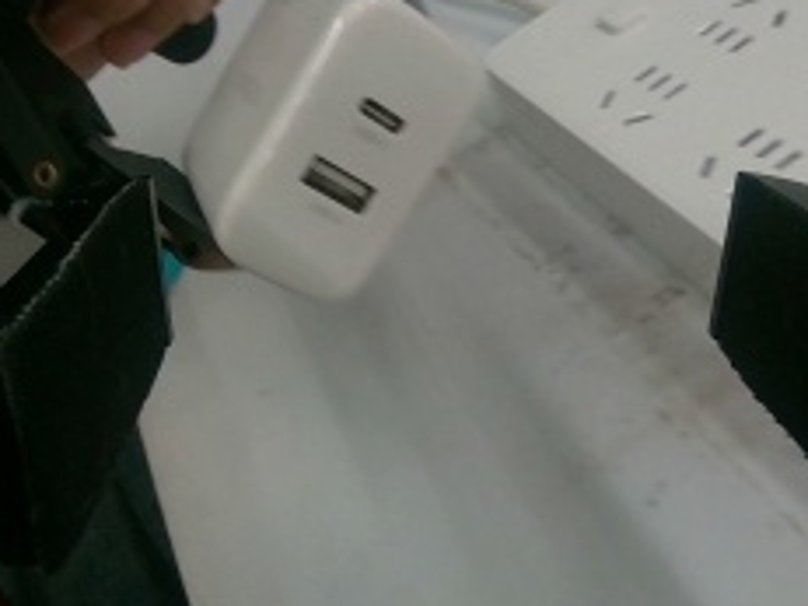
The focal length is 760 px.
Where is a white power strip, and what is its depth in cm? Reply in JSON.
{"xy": [704, 71], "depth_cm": 22.5}
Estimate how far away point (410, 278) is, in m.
0.260
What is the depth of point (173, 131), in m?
0.378
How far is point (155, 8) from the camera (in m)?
0.210
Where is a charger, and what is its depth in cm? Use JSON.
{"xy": [348, 96], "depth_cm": 13.2}
